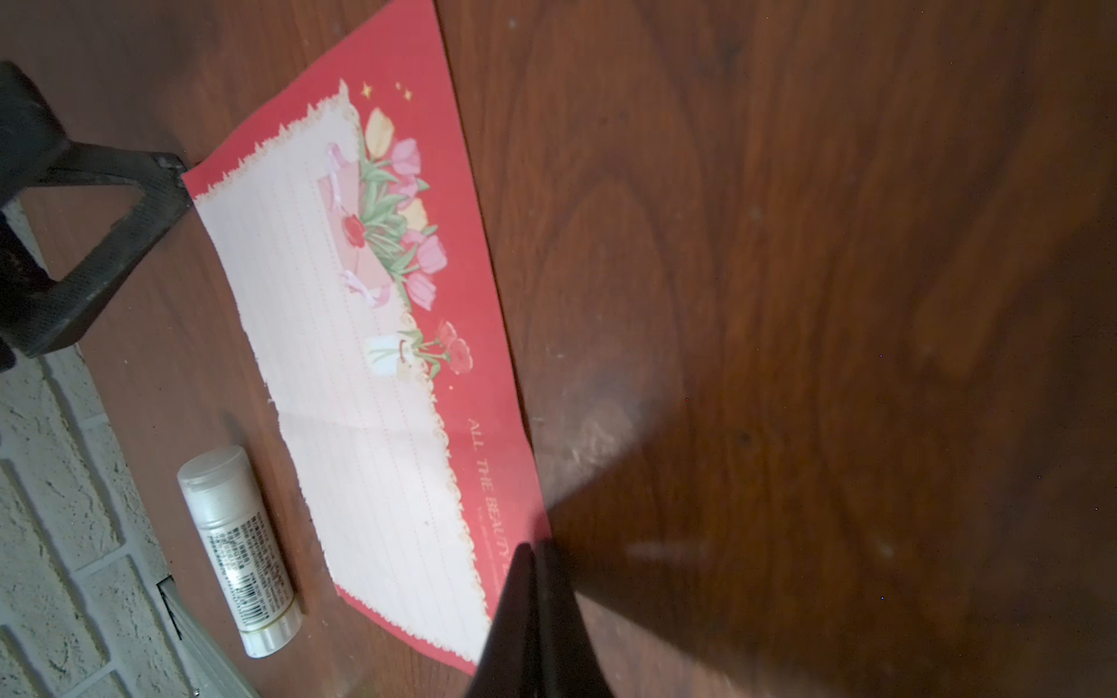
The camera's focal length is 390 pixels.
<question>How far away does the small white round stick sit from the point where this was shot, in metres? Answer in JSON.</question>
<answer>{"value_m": 0.184}</answer>
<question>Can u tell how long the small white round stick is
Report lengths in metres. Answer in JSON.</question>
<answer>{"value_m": 0.100}</answer>
